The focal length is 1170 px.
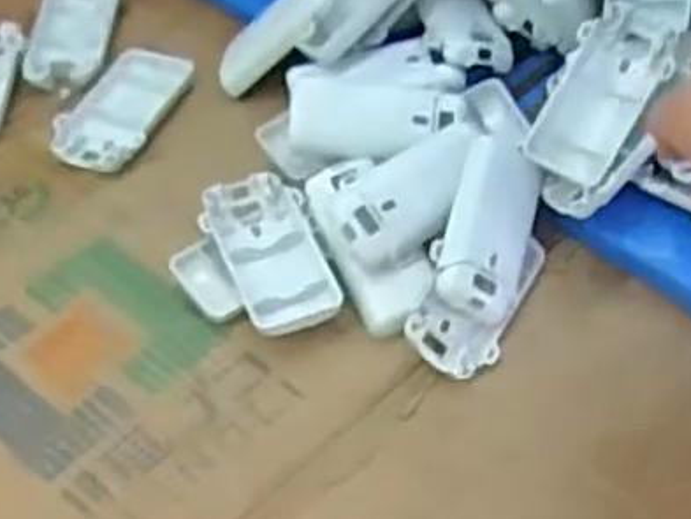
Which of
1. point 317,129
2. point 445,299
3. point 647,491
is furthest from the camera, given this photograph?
point 317,129

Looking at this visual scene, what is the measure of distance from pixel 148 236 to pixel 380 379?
0.155 meters

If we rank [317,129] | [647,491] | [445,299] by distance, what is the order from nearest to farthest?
[647,491] < [445,299] < [317,129]

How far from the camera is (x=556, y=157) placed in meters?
0.586

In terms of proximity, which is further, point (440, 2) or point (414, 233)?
point (440, 2)

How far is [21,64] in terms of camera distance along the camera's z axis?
723 mm

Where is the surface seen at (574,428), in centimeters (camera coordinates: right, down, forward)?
(10.6, 7.9, 53.5)

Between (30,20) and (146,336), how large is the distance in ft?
0.860

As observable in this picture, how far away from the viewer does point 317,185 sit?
605 millimetres

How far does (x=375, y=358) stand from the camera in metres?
0.573

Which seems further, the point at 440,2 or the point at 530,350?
the point at 440,2

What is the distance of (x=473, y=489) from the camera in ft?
1.708

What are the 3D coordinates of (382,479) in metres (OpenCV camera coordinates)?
(0.017, 0.100, 0.529)

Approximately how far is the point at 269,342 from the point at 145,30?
0.827 feet

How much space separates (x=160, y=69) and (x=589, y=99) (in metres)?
0.260

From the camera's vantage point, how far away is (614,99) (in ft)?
1.914

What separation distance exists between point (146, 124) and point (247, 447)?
22.1 cm

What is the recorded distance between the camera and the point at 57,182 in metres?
0.670

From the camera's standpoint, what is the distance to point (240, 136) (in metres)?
0.682

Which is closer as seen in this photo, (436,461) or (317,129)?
(436,461)

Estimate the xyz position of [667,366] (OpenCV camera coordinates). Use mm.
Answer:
(155, 51, 551)

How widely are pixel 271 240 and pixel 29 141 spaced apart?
168 millimetres

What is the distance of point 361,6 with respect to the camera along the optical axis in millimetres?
652
